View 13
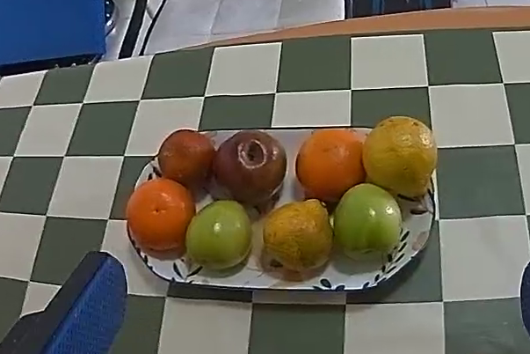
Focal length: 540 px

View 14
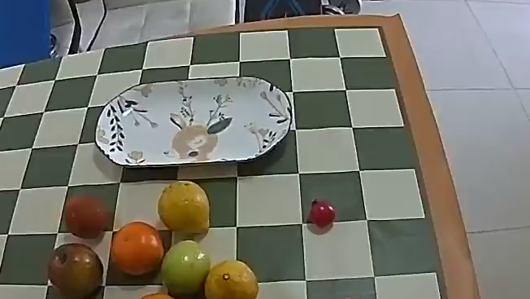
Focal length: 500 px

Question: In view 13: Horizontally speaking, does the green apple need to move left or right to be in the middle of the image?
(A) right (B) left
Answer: (B)

